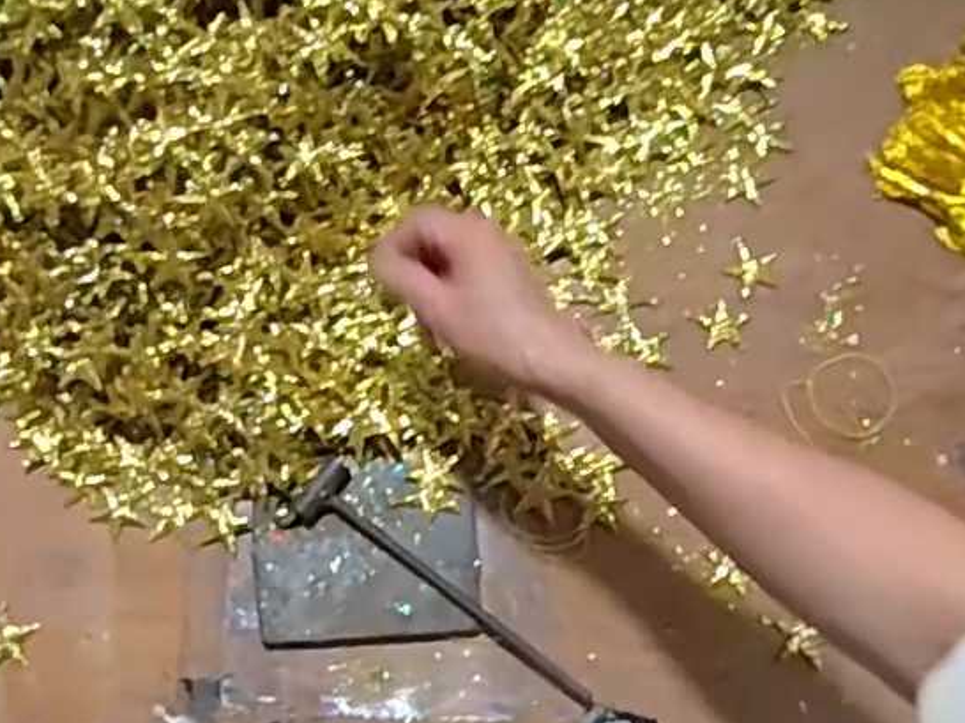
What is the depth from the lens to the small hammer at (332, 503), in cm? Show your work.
Opposite edges: (279, 515), (599, 708)
True size across the line of sight ~ 21.6 cm
Size in pixels = sqrt((599 - 279)**2 + (708 - 515)**2) = 374 px
Focal length ~ 990 px
Depth = focal length * true size / size in pixels = 990 * 21.6 / 374 = 57.2 cm
